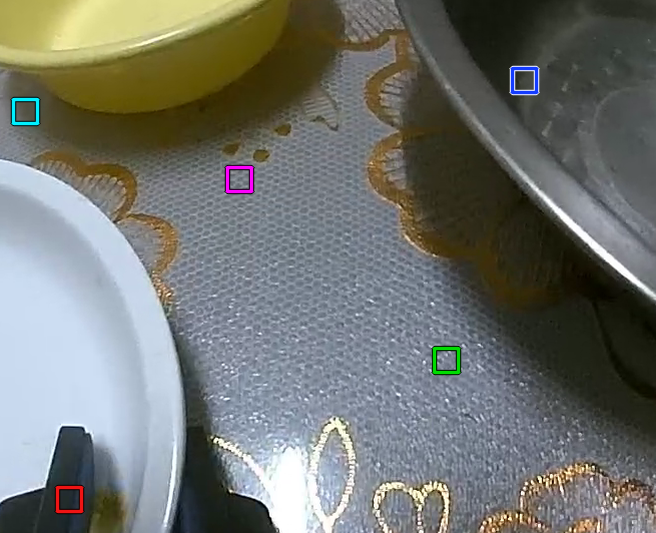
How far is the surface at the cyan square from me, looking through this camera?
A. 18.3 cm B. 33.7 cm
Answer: A.
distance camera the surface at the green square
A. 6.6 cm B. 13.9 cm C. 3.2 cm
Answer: B.
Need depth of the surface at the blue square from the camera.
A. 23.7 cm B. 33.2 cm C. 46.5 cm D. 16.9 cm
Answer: D.
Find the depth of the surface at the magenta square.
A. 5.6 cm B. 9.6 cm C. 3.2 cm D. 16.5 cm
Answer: D.
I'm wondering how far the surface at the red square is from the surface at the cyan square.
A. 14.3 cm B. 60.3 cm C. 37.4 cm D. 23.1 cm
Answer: A.
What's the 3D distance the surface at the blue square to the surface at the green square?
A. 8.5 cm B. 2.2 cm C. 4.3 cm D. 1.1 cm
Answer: A.
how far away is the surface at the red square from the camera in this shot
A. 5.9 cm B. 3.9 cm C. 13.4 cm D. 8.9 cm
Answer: D.
